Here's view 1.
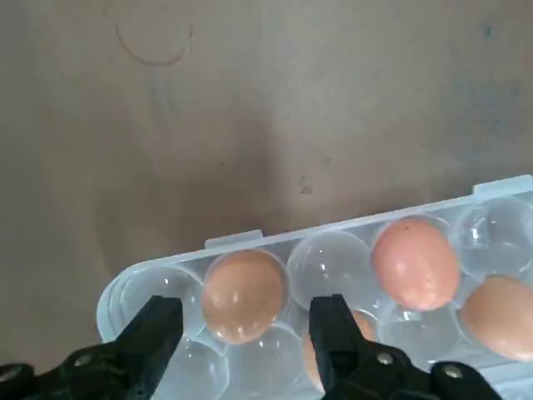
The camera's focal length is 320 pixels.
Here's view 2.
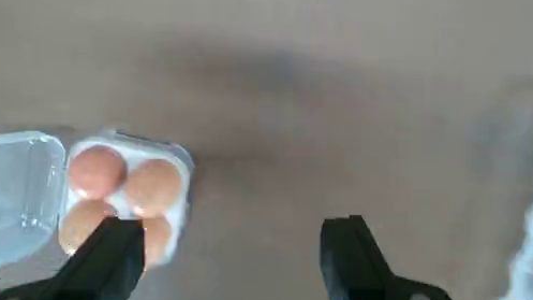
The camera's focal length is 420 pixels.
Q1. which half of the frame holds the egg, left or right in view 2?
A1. left

